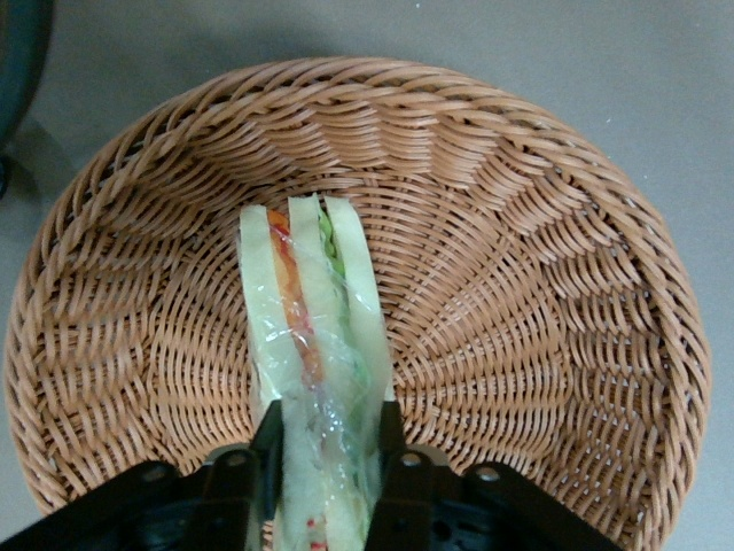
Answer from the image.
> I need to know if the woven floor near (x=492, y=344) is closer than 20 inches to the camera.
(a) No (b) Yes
b
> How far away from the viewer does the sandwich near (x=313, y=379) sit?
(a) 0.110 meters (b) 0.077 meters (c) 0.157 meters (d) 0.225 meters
c
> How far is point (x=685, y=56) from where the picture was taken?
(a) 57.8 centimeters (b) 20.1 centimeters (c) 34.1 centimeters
b
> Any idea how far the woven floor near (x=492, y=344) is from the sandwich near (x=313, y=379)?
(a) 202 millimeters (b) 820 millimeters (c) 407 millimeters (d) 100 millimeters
d
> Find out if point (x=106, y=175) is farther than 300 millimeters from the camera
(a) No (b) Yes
a
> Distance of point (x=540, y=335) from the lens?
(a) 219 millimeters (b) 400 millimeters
a
